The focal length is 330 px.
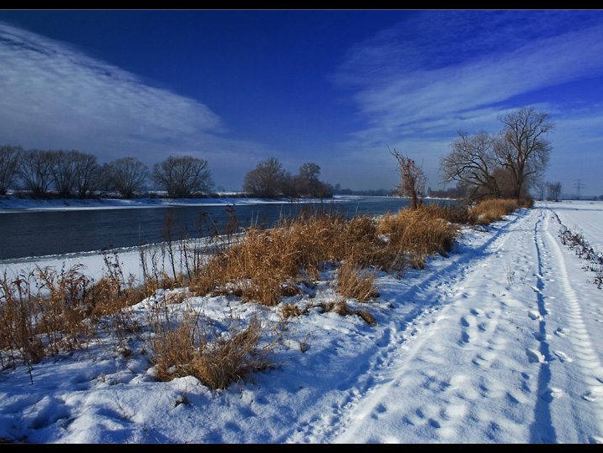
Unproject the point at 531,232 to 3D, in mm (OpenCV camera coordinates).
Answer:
(10626, 276, 15094)

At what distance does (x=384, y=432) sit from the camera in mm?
2361

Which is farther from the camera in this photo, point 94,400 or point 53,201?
point 53,201

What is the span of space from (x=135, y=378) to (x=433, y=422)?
2.46m

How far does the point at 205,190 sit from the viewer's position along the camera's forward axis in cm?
5494

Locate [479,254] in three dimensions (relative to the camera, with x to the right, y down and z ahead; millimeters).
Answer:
(5183, 805, 9539)

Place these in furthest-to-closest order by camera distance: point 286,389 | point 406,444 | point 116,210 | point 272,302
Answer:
1. point 116,210
2. point 272,302
3. point 286,389
4. point 406,444

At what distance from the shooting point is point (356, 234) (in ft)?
26.8

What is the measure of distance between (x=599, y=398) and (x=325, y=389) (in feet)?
7.42

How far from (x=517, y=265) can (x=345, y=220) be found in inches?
168

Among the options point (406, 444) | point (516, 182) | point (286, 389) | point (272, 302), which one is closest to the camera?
point (406, 444)

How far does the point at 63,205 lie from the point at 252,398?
43.8 metres

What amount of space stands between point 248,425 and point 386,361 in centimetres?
162

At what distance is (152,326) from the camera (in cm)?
379

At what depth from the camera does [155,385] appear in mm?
2772

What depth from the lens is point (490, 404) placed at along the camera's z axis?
2.64 m

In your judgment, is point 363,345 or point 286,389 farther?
point 363,345

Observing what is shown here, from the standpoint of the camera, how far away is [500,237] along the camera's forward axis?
13.3m

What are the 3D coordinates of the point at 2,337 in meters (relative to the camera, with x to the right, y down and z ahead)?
(-2.88, 1.07, 3.27)

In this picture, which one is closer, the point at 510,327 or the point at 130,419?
the point at 130,419

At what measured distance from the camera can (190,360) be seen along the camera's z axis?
9.89 feet

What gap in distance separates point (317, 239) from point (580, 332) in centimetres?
436

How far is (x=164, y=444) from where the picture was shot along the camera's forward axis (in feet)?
7.19
